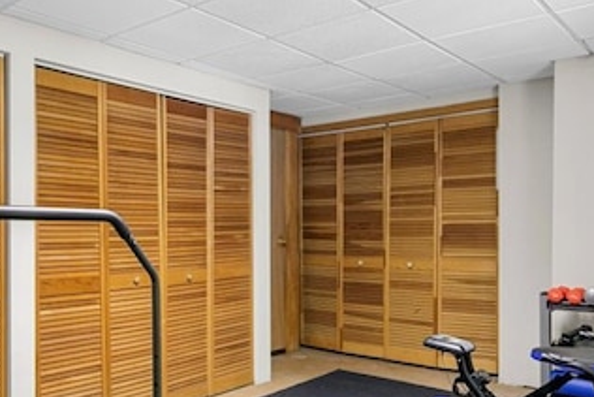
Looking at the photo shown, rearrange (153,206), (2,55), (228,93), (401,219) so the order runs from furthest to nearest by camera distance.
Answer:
(401,219), (228,93), (153,206), (2,55)

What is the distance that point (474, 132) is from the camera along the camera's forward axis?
5.86 meters

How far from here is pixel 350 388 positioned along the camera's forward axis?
16.7ft

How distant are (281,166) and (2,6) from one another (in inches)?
152

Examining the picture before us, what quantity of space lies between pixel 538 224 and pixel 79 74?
408 centimetres

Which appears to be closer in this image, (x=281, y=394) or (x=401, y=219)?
(x=281, y=394)

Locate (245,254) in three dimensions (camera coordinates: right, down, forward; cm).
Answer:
(-48, 51, 515)

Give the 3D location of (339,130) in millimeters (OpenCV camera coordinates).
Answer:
(423, -738, 6609)

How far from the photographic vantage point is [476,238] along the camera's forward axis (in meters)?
5.78

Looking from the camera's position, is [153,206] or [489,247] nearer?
[153,206]

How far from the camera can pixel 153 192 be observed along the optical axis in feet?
13.9

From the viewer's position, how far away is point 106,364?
3785mm

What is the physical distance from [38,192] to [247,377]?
8.62 feet

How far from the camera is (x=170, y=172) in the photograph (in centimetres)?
439

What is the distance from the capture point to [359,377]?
551 cm

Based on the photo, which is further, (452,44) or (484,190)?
(484,190)

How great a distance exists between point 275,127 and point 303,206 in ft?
3.32

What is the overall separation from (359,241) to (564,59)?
8.37 feet

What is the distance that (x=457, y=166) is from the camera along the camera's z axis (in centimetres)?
591

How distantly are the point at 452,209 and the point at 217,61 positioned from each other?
9.22 feet

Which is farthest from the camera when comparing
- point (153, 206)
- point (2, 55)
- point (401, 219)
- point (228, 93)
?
point (401, 219)

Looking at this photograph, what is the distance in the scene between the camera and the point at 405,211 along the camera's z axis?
6.16m

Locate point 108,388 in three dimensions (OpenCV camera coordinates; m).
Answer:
(-1.32, 1.33, 3.79)
